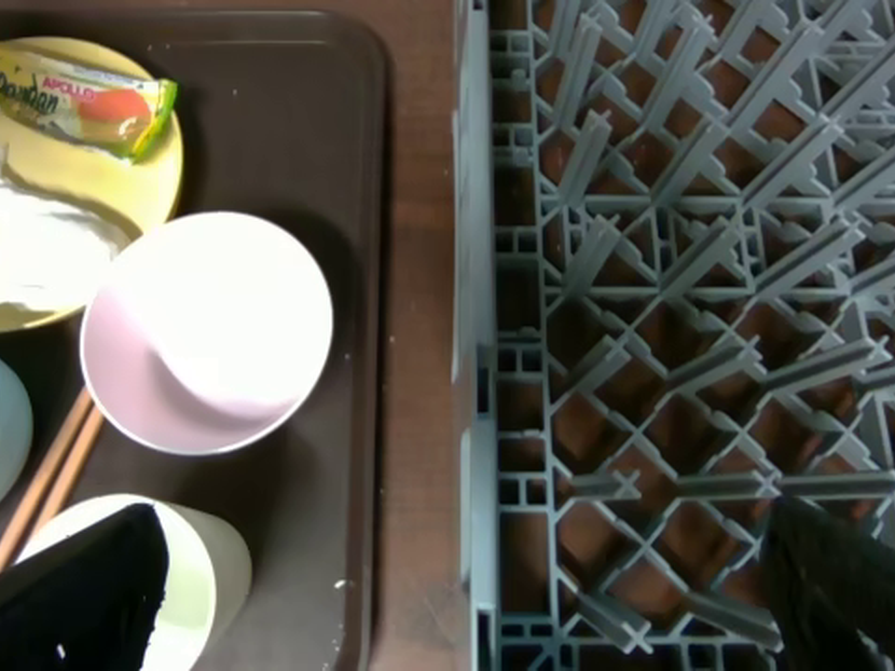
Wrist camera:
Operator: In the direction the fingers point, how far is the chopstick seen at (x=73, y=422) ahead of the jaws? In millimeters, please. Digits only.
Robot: 193
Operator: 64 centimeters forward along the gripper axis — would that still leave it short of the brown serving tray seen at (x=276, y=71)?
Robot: nope
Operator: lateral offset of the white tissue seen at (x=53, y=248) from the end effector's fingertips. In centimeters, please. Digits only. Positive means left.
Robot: 20.8
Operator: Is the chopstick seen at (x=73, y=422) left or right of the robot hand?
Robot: left
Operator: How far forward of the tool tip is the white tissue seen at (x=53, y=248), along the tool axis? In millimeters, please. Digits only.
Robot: 229
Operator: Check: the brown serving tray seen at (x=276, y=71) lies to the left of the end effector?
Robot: yep
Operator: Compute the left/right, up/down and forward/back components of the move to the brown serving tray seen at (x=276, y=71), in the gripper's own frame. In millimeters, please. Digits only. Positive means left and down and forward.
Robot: [111, -64, 338]
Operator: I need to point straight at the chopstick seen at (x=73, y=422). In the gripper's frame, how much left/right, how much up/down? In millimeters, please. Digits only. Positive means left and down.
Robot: [199, 102]
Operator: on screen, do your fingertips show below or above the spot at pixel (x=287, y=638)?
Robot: above
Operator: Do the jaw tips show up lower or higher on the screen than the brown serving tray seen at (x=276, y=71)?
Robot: lower
